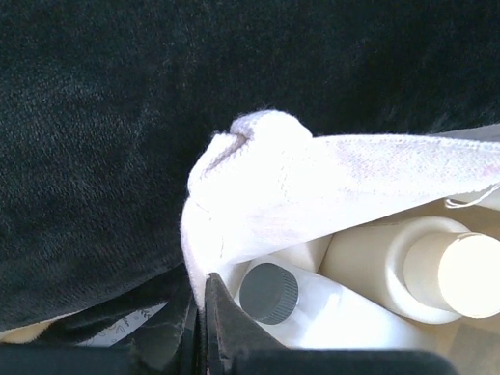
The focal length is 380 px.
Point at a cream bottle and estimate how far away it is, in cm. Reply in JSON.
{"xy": [433, 272], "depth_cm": 20.3}
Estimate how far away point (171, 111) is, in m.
0.137
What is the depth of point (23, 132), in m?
0.125
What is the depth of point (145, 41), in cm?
12.2
